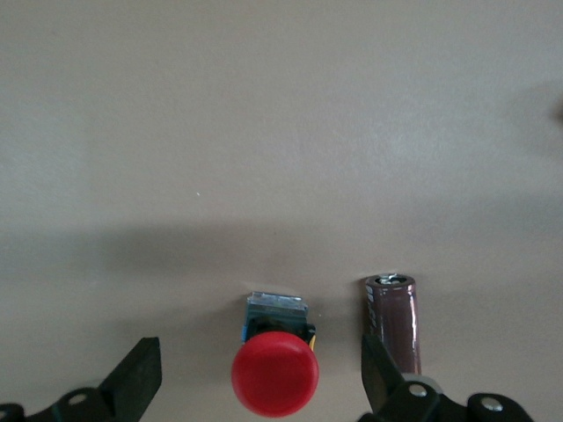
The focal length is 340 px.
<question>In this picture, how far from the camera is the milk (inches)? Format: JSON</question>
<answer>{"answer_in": null}</answer>
<question>Where in the image do you see a red button, and how far from the camera (in inches)? Format: JSON</question>
<answer>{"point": [274, 373], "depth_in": 6.0}</answer>
<question>What depth would a depth sensor at the camera report for pixel x=62, y=212 (inches)? Format: JSON</question>
<answer>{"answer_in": 8.4}</answer>
